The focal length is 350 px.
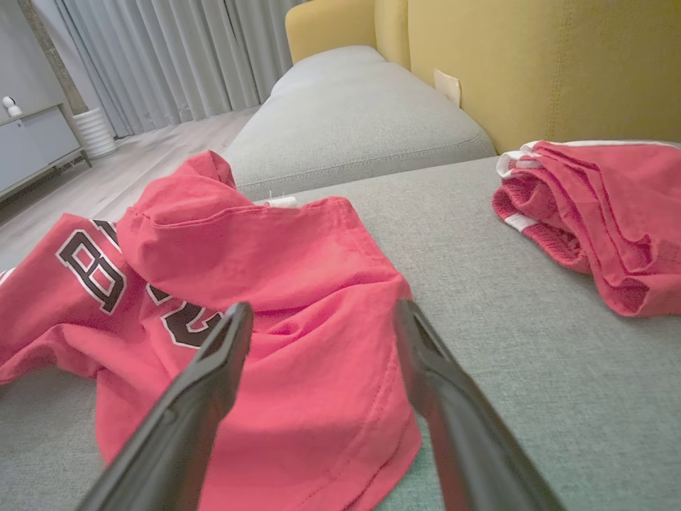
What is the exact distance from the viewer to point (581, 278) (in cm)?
22.0

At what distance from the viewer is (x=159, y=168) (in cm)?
224.9

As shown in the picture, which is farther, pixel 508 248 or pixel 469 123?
pixel 469 123

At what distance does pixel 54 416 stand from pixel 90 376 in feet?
0.099

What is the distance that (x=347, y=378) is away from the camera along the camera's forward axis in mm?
160

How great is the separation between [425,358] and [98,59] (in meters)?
4.488

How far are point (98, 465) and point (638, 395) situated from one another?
0.268 m

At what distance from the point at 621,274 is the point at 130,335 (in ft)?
0.981

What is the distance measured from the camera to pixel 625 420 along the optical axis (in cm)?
15.1

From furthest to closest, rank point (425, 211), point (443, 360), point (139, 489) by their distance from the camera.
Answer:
point (425, 211)
point (443, 360)
point (139, 489)

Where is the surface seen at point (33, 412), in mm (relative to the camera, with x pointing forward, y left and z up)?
(199, 196, -100)

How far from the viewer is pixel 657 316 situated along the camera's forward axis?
0.621 ft

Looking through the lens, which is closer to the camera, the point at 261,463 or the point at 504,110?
the point at 261,463

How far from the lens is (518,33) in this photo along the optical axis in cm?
55.3

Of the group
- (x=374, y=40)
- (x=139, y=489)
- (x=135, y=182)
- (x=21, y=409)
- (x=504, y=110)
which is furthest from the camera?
(x=374, y=40)

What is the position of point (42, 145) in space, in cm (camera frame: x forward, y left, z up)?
(228.7, 205.0, 76.6)

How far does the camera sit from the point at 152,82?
348.1cm

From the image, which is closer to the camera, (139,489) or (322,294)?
(139,489)

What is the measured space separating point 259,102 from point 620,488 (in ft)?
12.996

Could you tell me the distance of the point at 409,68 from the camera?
5.064ft

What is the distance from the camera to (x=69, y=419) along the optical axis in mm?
191

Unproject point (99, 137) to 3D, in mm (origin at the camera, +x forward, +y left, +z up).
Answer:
(2951, 2087, 1030)

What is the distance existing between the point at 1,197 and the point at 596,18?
9.070 feet
